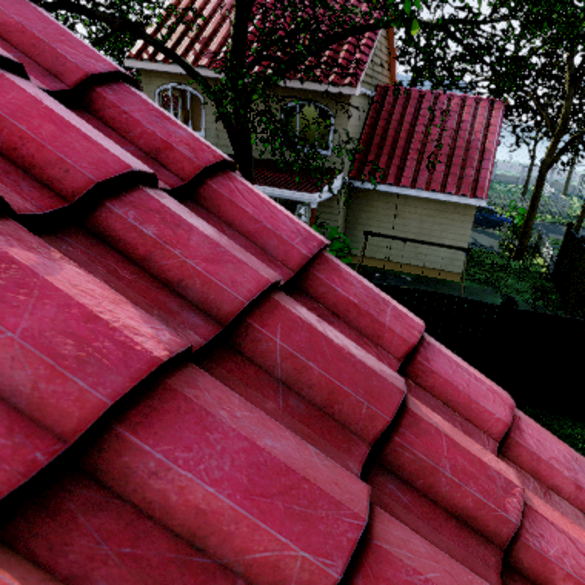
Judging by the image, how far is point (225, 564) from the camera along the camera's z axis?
0.82m

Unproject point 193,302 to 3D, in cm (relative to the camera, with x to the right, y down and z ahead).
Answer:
(-25, 4, 135)

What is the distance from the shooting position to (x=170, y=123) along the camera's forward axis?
2004 millimetres

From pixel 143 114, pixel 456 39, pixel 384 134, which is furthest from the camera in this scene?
pixel 384 134

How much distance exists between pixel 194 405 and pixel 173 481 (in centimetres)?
16

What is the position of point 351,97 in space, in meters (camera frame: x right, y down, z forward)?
(2.19, -6.59, 18.22)

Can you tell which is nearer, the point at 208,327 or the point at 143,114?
the point at 208,327

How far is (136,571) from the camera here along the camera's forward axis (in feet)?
2.49

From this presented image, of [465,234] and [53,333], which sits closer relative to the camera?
[53,333]

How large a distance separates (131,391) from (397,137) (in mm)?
20618

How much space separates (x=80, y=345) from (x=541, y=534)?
1.33 meters

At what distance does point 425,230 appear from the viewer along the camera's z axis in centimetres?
1947

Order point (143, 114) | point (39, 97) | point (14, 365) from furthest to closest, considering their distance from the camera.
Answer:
point (143, 114) > point (39, 97) > point (14, 365)

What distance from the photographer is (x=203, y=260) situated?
4.63ft

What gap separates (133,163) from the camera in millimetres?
1551

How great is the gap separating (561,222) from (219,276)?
1659 inches

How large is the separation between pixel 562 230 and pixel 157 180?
38.7m

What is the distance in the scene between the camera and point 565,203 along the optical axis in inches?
1581

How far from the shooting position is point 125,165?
1.50 meters

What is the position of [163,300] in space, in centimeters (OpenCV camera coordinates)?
(-32, 3, 131)

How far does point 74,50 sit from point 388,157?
61.3 ft

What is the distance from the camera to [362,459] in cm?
124

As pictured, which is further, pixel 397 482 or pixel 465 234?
pixel 465 234
